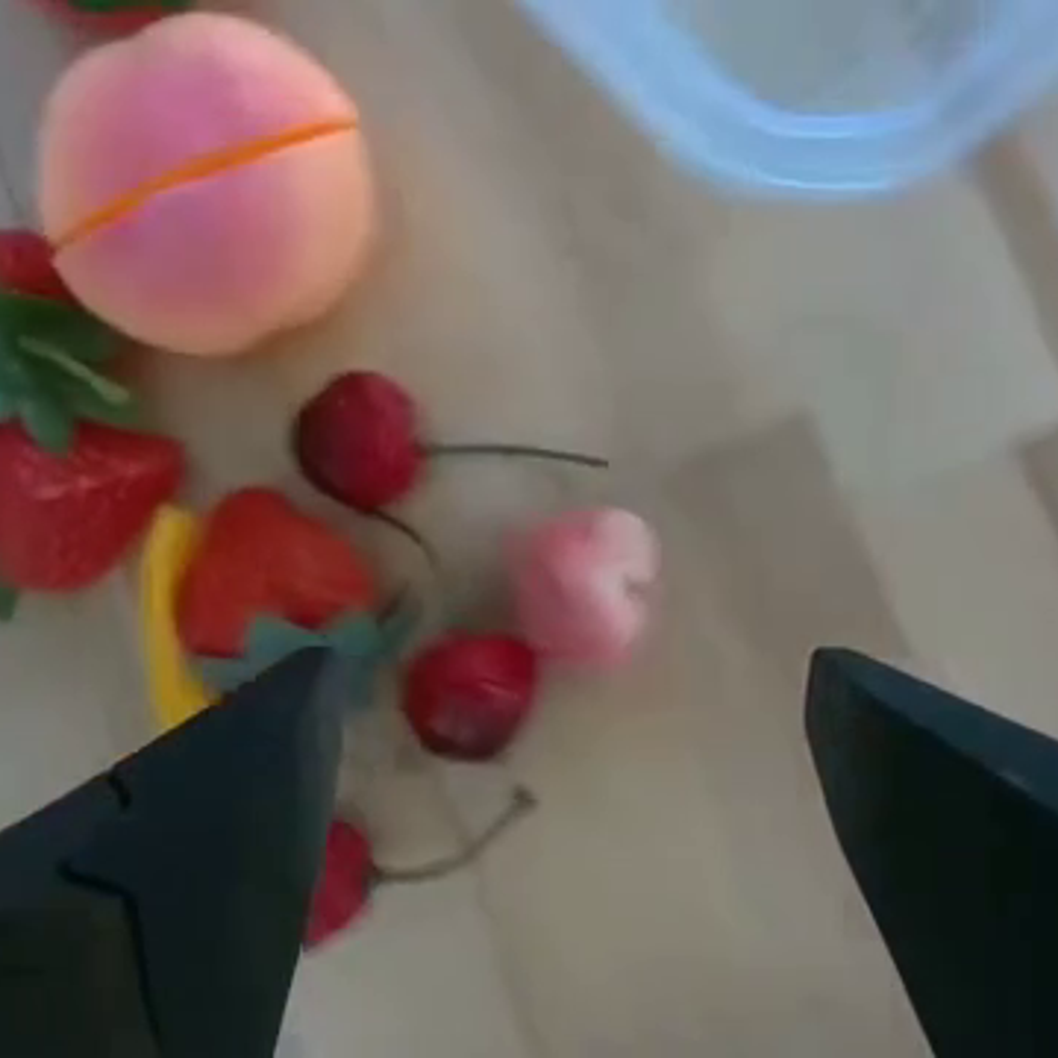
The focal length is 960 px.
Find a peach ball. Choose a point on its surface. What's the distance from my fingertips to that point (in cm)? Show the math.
Where the fingertips would meet: at (603, 690), depth ≈ 10.9 cm
Peach ball: at (210, 192), depth ≈ 13.7 cm
Ahead = object depth - fingertip depth = 13.7 - 10.9 = 2.8 cm
Right of the fingertips ≈ -5.4 cm
Down from the fingertips ≈ -6.6 cm
Distance = √(ahead² + right² + down²) = √(2.8² + (-5.4)² + (-6.6)²) = 9.0 cm
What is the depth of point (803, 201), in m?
0.173
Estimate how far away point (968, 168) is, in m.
0.171
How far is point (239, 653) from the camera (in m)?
0.151
